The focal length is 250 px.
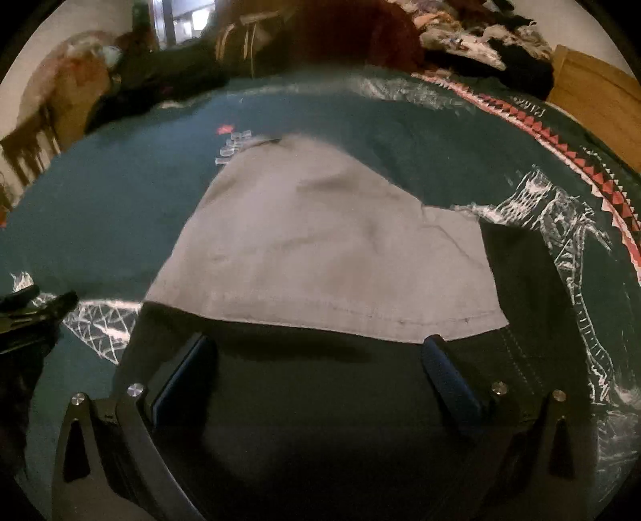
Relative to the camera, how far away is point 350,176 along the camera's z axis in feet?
0.48

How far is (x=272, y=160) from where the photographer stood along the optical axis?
0.16 meters

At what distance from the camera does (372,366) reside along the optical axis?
97mm

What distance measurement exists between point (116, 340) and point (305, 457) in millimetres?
125

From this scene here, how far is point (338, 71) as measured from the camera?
64.9cm

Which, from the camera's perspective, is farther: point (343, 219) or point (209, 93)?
point (209, 93)

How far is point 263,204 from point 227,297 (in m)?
0.06

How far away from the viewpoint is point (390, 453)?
0.228 feet

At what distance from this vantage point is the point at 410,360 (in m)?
0.10

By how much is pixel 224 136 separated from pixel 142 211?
0.15m

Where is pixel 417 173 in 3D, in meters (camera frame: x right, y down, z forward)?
(0.087, -0.081, 0.190)

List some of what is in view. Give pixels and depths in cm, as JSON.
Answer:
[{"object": "black-and-grey garment", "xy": [329, 237], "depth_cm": 12.4}]

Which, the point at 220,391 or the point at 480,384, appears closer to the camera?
the point at 480,384

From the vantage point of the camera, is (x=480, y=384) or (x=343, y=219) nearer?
(x=480, y=384)

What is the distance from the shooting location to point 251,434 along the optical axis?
7.8 cm

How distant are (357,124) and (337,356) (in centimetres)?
28.0

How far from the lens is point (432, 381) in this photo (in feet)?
0.29

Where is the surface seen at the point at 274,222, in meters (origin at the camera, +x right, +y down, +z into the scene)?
(-0.023, -0.024, 0.128)
